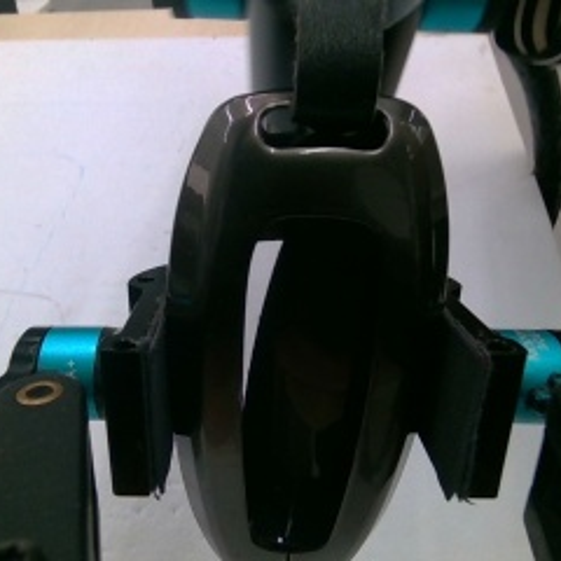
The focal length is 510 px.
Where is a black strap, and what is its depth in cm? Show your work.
Location: (340, 59)
Edges: (294, 63), (381, 66)
Size in pixels = sqrt((381 - 294)^2 + (66 - 63)^2) = 87 px
Real size ≈ 1.2 cm
Distance from the camera = focal length * real size / size in pixels = 510 * 1.2 / 87 = 7.0 cm
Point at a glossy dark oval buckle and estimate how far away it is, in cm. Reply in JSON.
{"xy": [211, 291], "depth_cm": 7.7}
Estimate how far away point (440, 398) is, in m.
0.079
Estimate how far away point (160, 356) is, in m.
0.079
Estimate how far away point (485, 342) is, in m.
0.071
